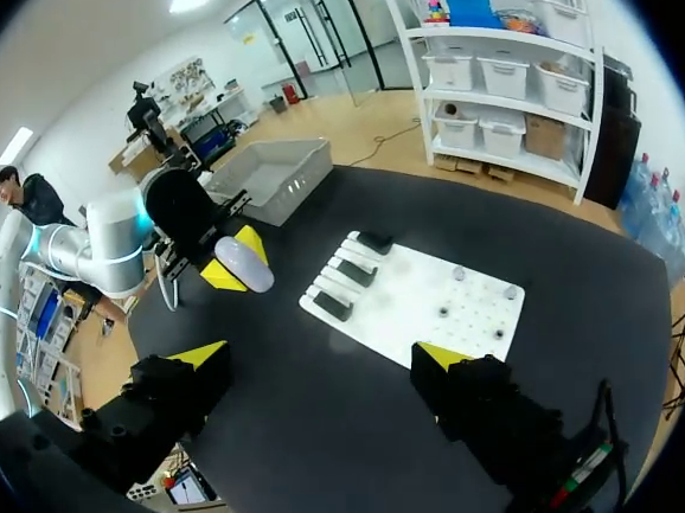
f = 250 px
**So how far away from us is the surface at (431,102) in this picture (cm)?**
About 141 cm.

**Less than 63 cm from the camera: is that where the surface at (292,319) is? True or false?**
true

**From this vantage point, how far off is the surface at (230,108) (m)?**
The camera is 3.56 m from the surface at (230,108).

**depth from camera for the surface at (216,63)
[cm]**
I'd estimate 299 cm.

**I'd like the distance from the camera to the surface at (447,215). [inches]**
Maybe 16 in.

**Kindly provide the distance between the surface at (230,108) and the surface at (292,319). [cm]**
460 cm

